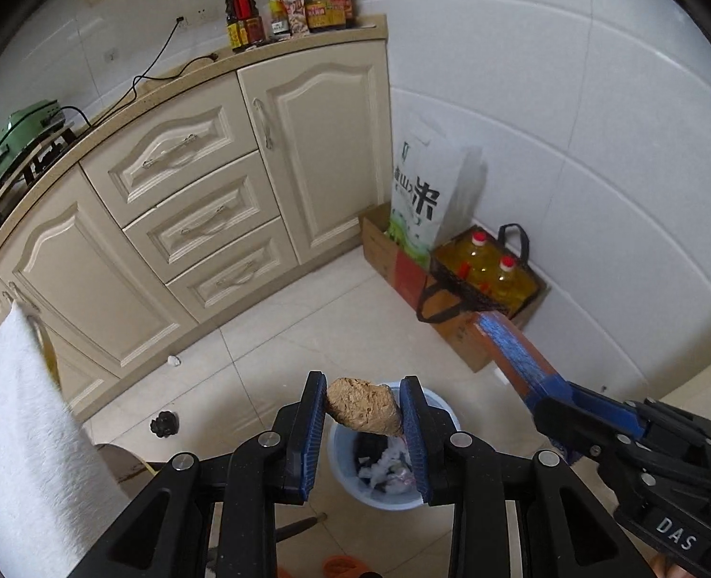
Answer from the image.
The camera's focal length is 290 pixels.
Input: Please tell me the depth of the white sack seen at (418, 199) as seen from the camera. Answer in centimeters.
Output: Approximately 73.8 cm.
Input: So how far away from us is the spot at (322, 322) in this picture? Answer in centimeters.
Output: The camera is 97.0 cm from the spot at (322, 322).
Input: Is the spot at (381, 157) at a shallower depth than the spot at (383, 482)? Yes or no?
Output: no
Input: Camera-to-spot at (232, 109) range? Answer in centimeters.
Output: 55.3 cm or so.
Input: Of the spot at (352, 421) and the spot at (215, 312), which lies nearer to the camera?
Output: Looks like the spot at (352, 421).
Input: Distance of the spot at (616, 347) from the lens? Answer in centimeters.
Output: Somewhere near 50.8 cm.
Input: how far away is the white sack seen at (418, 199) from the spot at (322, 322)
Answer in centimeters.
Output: That's roughly 49.5 cm.
